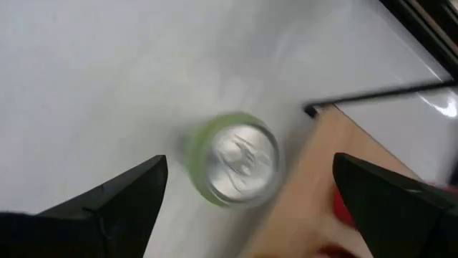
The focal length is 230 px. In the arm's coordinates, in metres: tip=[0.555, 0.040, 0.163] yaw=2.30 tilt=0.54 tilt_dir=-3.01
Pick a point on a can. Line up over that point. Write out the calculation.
Can: at (232, 153)
Going straight down, the gripper lands at: (225, 163)
Offset right in the picture ≈ 0.005 m
Offset up in the picture ≈ 0.007 m
Picture right, in the arm's axes = (cos(yaw), sin(yaw)) = (cos(2.30), sin(2.30)) = (-0.666, 0.746)
Picture up, in the arm's axes = (-sin(yaw), cos(yaw)) = (-0.746, -0.666)
Move = offset right · picture right + offset up · picture up = 0.005 · (-0.666, 0.746) + 0.007 · (-0.746, -0.666) = (-0.009, -0.001) m
New position = tip + move = (0.555, 0.040) + (-0.009, -0.001) = (0.546, 0.039) m
Distance to move = √((-0.009)² + (-0.001)²) = 0.009 m
Lined up before the move (within 0.02 m)? 0.009 < 0.02, so yes
